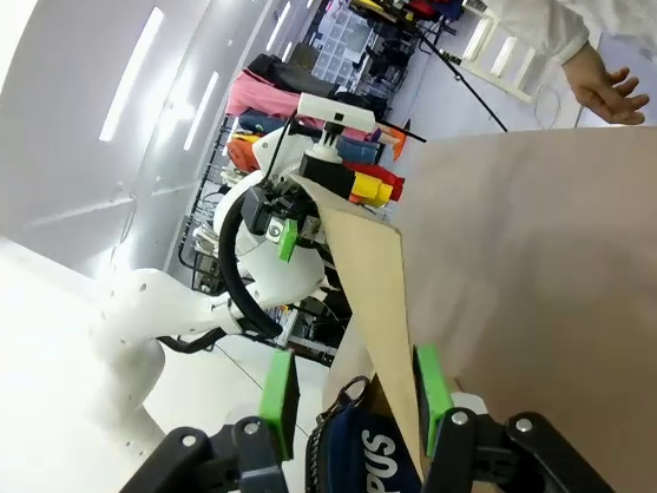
Operator: The point at (26, 17) and the point at (256, 84): distance? Report lengths in feet.
Robot: Around 4.0ft, point to point.
Operator: Which one is closer to the lens, the point at (4, 317) or the point at (123, 107), in this image?
Robot: I'd say the point at (4, 317).
Operator: How far is the point at (256, 84) from where the picture was taken? Report lengths in feet.
Robot: That's 6.0ft.
Operator: Out of the point at (181, 171) and the point at (458, 257), which is closer in?
Robot: The nearer one is the point at (458, 257).
Operator: Identify whichever of the point at (30, 232) and the point at (26, 17) lies farther from the camera.
Robot: I think the point at (30, 232).
